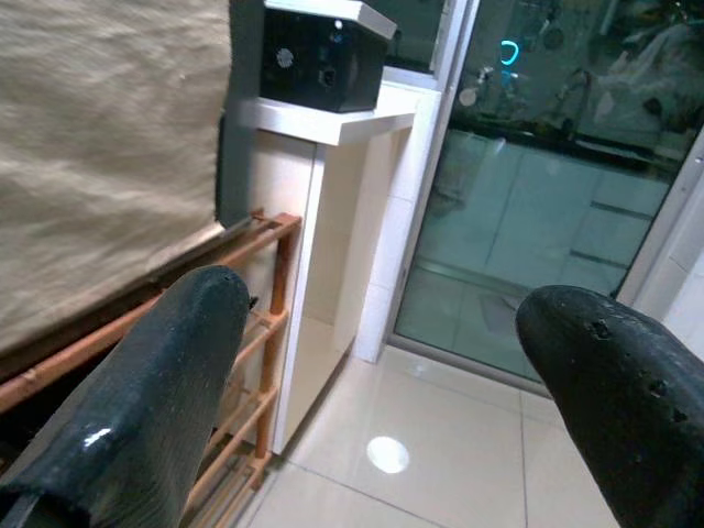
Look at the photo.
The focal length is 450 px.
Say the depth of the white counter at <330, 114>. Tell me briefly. Close to 69.4 centimeters.
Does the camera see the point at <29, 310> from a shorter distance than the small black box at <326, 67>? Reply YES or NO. YES
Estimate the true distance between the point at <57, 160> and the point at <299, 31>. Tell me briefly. roughly 47.1 centimeters
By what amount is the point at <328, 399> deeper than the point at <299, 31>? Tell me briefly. 47.7 centimeters behind.
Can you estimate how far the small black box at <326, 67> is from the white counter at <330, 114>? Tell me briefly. They're about 6.9 centimeters apart.
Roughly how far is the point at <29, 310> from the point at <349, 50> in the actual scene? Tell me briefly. Somewhere around 53.6 centimeters.
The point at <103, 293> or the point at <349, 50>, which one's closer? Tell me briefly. The point at <103, 293>, I think.
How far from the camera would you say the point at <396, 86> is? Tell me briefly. About 102.7 centimeters.
